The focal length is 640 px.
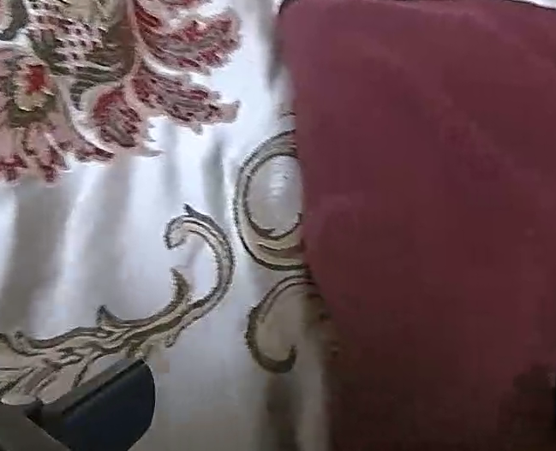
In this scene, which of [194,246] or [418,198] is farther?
[194,246]

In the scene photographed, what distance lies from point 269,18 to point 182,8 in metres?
0.045

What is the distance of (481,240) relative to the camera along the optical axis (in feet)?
0.611

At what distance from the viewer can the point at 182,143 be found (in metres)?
0.260

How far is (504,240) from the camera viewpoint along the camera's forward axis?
0.610 ft

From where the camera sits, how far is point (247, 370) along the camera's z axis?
0.210m

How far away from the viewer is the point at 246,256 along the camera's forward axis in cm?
24.0

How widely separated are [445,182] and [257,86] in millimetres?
119

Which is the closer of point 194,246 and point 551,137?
point 551,137

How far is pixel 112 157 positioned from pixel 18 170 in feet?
0.132

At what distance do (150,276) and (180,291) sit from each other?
0.012 meters

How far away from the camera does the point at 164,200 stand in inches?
9.53

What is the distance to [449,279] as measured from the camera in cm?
18.0

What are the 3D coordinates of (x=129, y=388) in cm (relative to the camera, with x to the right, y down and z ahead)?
(-3.2, 3.5, 13.2)

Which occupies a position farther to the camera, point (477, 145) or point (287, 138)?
point (287, 138)

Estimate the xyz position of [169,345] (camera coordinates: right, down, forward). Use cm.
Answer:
(-3.7, 4.0, 20.9)

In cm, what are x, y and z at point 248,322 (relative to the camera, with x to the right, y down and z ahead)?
(-1.0, 3.4, 22.3)

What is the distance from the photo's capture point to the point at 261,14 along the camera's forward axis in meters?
0.304

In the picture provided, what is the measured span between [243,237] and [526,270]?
10.9cm

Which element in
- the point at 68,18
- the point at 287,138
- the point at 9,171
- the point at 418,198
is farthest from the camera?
the point at 287,138

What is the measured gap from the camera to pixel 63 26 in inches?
9.62

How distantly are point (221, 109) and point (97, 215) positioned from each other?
0.257 ft

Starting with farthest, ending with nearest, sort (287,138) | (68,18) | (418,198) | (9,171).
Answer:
(287,138)
(68,18)
(9,171)
(418,198)
